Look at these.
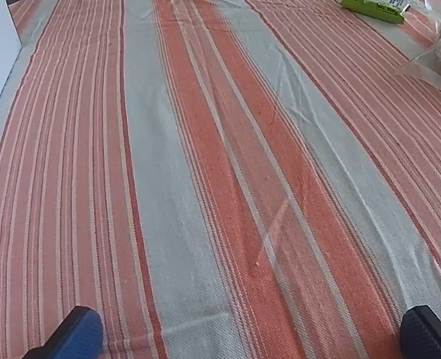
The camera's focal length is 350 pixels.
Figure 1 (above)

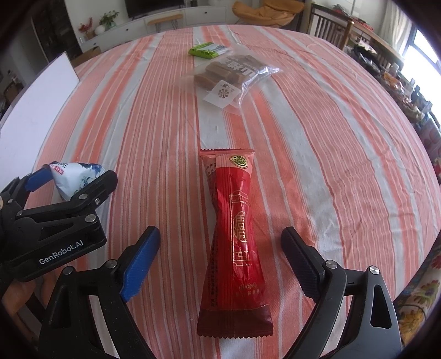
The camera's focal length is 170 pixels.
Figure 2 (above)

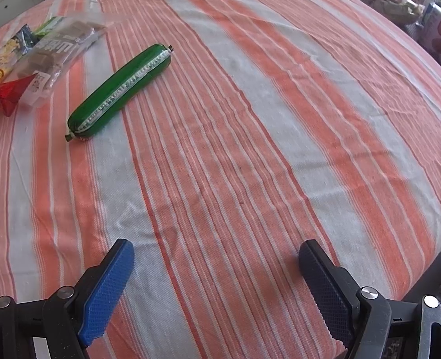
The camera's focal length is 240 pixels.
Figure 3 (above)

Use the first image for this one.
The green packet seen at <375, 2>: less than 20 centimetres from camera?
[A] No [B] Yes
A
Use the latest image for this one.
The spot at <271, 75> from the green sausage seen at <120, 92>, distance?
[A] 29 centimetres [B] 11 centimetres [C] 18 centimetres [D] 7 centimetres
B
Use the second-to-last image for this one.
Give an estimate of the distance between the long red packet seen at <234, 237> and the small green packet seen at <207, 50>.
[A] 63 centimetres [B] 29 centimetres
B
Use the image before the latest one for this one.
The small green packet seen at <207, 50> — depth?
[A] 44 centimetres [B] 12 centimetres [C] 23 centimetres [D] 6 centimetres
C
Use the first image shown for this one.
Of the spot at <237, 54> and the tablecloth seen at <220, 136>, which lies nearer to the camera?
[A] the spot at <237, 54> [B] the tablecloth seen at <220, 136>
B
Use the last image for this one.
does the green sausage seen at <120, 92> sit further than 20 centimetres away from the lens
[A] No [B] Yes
A
